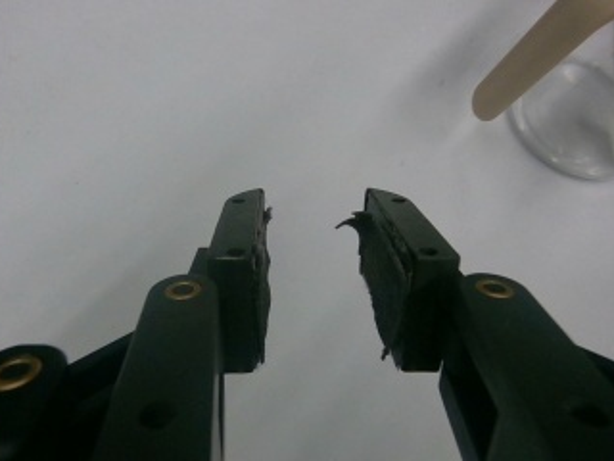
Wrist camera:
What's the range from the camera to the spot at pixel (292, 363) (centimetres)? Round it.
Approximately 17 cm.

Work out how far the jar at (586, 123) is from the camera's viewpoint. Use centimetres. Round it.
The camera is 23 cm from the jar at (586, 123).

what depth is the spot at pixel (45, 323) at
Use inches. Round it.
Approximately 6 in.

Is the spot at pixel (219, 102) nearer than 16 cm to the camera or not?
no

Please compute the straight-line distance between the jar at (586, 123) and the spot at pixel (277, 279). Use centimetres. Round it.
My estimate is 19 cm.

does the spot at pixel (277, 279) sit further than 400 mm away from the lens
no

